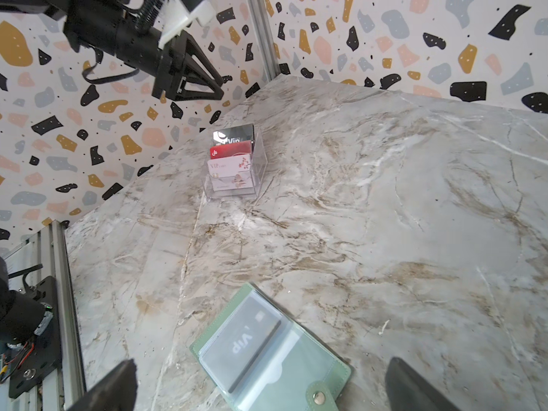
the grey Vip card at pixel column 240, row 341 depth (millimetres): 288
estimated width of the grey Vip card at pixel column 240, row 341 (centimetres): 5.3
